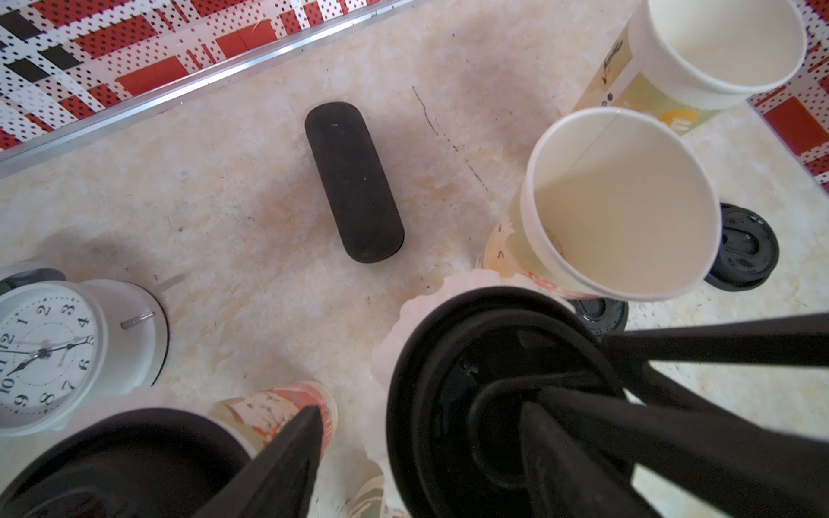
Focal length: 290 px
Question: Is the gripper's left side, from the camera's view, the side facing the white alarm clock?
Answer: yes

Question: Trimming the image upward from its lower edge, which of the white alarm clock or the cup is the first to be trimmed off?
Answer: the white alarm clock

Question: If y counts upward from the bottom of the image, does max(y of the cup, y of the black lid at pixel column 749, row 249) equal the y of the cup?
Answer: yes

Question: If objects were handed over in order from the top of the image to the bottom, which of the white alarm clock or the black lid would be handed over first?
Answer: the black lid

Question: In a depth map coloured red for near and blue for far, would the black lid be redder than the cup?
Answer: no

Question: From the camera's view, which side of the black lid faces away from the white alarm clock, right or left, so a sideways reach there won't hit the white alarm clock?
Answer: right

